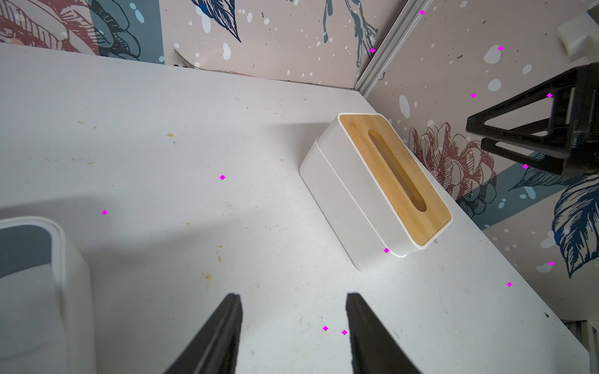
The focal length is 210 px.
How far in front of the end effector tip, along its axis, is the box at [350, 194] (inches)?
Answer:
6.5
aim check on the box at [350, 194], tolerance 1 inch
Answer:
no
